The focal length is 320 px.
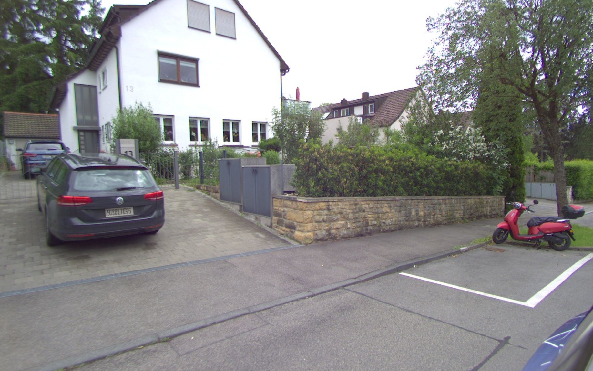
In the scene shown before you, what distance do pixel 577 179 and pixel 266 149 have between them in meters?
23.7

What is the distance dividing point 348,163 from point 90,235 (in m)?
5.60

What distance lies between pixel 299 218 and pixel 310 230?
0.35 meters

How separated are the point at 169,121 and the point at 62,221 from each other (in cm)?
1222

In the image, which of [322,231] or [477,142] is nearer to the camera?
[322,231]

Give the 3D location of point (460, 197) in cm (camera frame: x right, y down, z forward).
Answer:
(589, 41, 1149)

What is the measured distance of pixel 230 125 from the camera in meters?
18.0

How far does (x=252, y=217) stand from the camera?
842 cm

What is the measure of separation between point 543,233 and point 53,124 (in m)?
31.7

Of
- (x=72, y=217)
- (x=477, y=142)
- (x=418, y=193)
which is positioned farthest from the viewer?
(x=477, y=142)

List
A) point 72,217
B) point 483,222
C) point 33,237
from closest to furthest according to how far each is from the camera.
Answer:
point 72,217 → point 33,237 → point 483,222

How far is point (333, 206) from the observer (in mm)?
7316

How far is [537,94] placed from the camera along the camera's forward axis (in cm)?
938

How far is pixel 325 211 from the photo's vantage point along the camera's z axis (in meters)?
7.16

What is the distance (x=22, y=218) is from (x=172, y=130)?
9.57m

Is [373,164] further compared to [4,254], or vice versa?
[373,164]

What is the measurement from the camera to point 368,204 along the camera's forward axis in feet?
26.7

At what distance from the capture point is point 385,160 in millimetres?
9141

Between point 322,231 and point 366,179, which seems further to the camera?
point 366,179

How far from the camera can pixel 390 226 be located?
8757mm

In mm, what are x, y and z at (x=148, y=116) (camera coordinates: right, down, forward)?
(-6928, -3128, 15006)

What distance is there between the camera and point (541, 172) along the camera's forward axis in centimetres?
2603

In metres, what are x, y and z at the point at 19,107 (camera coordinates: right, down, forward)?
(-22.82, -6.22, 26.44)
